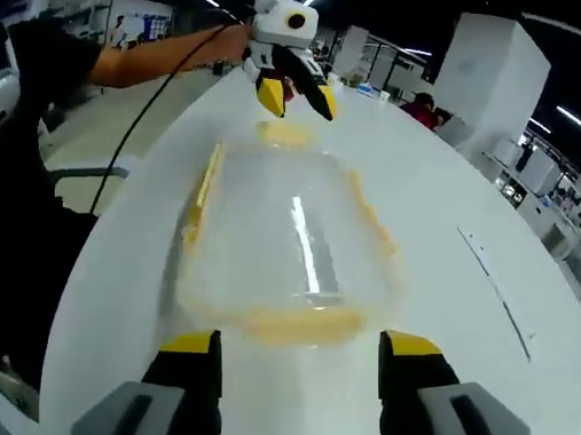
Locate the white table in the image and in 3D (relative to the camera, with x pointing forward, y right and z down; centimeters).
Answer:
[447, 329], at (20.9, 17.6, 12.4)

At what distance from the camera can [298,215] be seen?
303mm

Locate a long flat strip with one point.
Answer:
(493, 277)

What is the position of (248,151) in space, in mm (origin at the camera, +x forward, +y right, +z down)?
(406, -74, -115)

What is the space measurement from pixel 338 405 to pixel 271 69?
1.101 feet

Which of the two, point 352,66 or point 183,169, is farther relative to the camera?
point 352,66

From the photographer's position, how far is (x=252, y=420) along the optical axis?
0.397 ft

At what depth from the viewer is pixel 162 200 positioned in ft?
0.882

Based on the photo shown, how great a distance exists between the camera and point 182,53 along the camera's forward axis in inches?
11.71

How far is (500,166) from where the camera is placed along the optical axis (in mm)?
1910

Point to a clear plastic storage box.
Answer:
[287, 231]

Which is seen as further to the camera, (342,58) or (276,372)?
(342,58)

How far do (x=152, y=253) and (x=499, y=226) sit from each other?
75.0 centimetres

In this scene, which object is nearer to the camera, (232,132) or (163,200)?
(163,200)

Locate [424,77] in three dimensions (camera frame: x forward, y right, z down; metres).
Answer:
(2.868, 2.043, -2.222)

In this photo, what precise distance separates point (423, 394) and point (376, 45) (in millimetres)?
6871

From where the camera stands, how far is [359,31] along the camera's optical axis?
461.1 cm

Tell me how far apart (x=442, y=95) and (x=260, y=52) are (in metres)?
3.423

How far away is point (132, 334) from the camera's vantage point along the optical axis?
0.145m

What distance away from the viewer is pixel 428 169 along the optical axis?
601 mm
